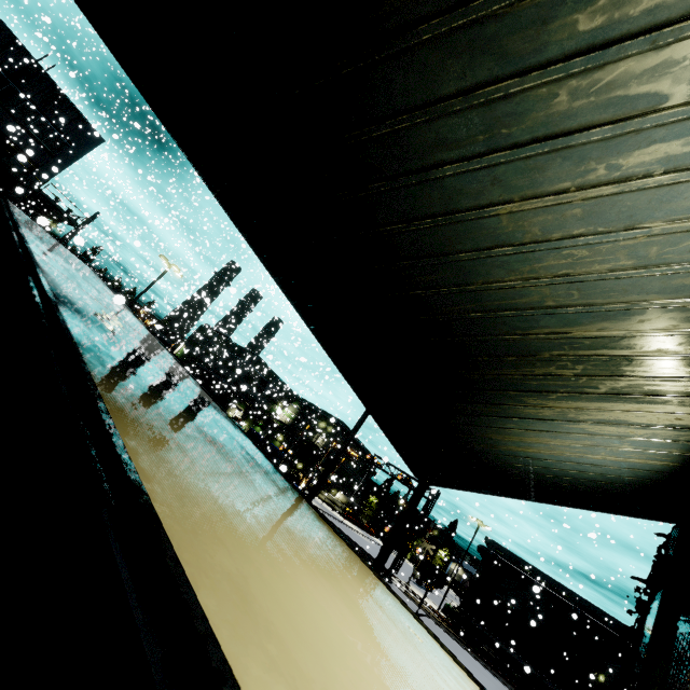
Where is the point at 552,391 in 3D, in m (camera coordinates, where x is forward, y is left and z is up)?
(5.24, -3.15, -0.71)

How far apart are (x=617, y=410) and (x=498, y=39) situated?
17.1ft

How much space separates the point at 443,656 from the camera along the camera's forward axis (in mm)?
2398

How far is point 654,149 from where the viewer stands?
2.49 meters

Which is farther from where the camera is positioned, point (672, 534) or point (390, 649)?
point (672, 534)

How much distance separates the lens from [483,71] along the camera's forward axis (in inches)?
93.7

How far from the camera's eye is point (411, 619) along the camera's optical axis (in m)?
2.62

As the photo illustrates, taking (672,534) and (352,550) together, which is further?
(672,534)

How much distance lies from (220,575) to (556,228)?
359 centimetres

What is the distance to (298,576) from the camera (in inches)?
62.6

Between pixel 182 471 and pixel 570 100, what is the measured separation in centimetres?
335

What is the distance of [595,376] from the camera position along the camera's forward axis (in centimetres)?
470

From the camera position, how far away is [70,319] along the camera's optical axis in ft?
8.46

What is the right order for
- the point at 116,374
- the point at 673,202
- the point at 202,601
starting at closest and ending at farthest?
1. the point at 202,601
2. the point at 116,374
3. the point at 673,202

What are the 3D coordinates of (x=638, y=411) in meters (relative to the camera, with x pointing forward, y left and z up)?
(5.09, -4.33, -0.98)

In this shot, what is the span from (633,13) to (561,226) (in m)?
1.44

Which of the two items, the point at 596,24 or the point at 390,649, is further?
the point at 596,24

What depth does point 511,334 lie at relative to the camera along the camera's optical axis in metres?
4.44

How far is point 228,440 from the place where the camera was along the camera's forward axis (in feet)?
10.6

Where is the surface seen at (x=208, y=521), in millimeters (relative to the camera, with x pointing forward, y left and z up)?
(1364, 539, -697)

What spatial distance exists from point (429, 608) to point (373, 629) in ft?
131

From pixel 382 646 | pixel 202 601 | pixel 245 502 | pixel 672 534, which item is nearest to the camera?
pixel 202 601

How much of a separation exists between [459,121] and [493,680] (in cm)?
3365
